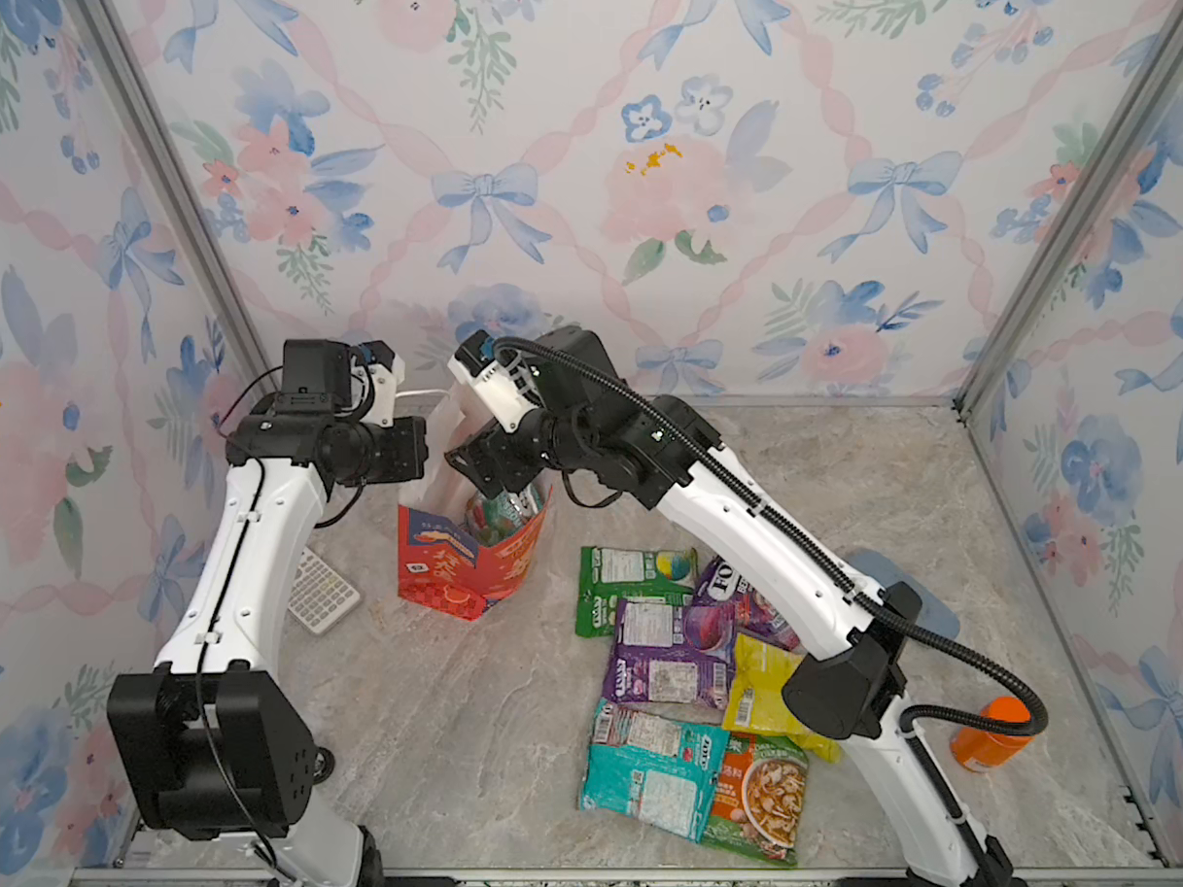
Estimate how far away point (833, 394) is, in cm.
127.4
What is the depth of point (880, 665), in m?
0.529
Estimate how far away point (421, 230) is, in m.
1.027
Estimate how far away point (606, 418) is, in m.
0.603
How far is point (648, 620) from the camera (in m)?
0.931
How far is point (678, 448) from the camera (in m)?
0.567
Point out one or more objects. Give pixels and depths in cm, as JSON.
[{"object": "white calculator", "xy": [321, 596], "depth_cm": 98.0}]
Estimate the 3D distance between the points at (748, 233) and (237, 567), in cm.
82.8
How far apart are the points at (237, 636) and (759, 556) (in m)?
0.368
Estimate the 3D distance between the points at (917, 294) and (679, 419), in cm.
72.5
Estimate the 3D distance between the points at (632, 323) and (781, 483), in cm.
34.5
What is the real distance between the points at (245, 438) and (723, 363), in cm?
83.2
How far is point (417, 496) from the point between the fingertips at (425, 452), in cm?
5.6
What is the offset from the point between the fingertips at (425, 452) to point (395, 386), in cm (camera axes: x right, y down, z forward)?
-1.3, -6.6, -8.5
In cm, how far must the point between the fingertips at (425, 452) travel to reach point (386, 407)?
11.1
